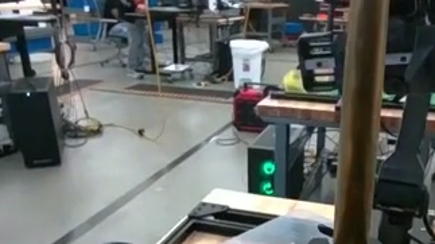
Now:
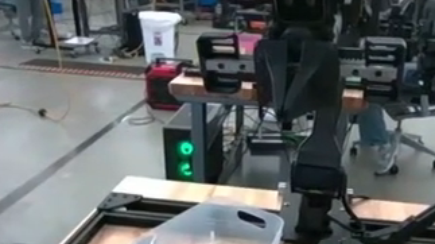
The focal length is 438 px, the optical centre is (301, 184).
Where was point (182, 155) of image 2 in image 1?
[264, 175]
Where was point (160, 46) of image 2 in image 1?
[248, 72]
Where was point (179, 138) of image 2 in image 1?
[263, 158]
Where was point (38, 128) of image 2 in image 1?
[137, 146]
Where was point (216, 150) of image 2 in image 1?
[297, 171]
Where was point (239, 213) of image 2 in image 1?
[319, 227]
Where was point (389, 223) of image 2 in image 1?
out of view
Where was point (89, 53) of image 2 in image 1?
[184, 78]
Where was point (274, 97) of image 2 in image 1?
moved
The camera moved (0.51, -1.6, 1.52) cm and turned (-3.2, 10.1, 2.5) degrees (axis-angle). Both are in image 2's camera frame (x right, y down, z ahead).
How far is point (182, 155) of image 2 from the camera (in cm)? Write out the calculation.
Same point in image 1: (264, 175)
Lens distortion: small
Corrected for the turn = (264, 175) rotated by (3.2, -10.1, -2.5) degrees = (183, 153)
Disparity in y = 153 - 155 = -2 px, too small to triangulate
Depth by eye ≈ 224.3 cm
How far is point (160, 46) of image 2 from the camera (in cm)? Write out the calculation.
Same point in image 1: (248, 72)
Lens distortion: small
Corrected for the turn = (248, 72) rotated by (3.2, -10.1, -2.5) degrees = (160, 45)
Disparity in y = 45 - 46 = -1 px, too small to triangulate
Depth by eye ≈ 487.9 cm
